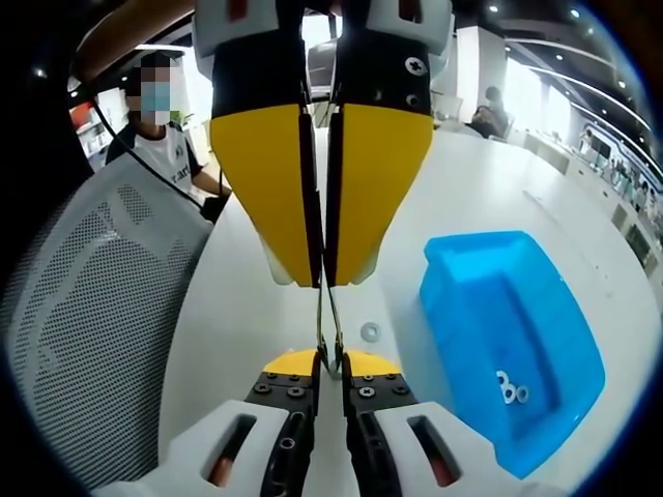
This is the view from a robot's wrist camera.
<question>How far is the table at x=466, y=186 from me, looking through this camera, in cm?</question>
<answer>31.3 centimeters</answer>
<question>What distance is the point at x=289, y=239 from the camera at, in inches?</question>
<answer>2.0 inches</answer>
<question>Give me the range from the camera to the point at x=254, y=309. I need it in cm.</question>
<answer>16.9 centimeters</answer>
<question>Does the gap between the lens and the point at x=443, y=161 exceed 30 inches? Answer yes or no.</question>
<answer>no</answer>
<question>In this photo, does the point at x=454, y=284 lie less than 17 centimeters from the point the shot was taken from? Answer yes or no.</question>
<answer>yes</answer>
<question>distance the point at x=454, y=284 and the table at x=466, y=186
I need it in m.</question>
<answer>0.288 meters</answer>
